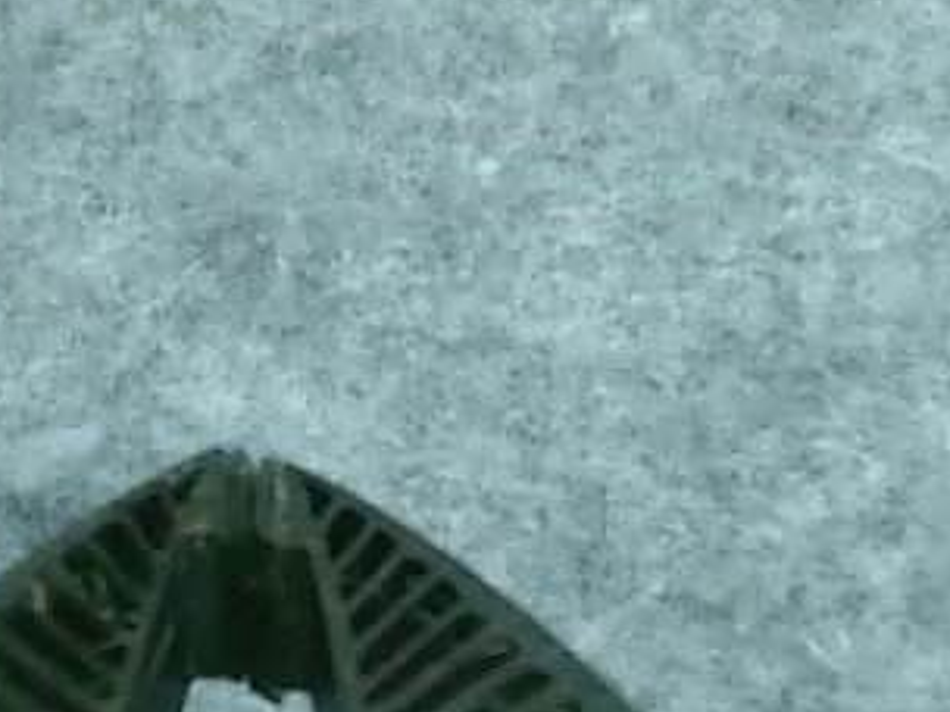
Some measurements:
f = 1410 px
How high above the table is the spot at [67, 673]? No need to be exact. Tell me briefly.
The spot at [67, 673] is 45 mm above the table.
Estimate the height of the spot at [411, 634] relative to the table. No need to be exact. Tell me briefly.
Measured up from the table, the spot at [411, 634] is at 43 mm.
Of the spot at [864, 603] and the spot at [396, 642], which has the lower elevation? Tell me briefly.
The one that's lower is the spot at [864, 603].
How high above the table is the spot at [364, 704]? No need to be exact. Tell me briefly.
The spot at [364, 704] is 50 mm above the table.
